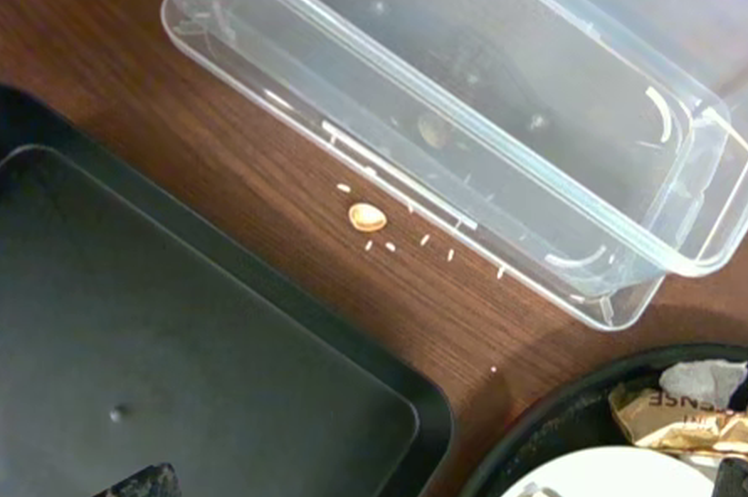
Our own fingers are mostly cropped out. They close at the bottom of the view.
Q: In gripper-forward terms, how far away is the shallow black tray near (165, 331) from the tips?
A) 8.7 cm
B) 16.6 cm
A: B) 16.6 cm
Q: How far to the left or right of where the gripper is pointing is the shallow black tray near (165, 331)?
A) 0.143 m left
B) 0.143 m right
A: A) 0.143 m left
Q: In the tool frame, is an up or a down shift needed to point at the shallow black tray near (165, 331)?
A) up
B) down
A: B) down
